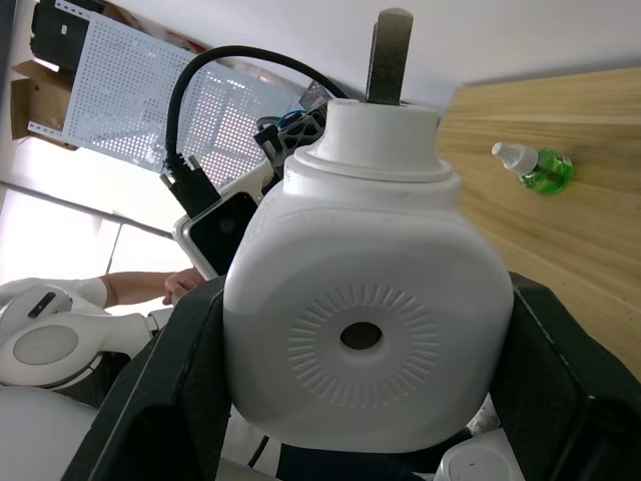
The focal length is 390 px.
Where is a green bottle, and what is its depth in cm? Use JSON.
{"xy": [544, 170], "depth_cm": 38.6}
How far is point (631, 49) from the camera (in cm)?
34.3
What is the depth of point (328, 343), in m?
0.076
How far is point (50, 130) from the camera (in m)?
1.351
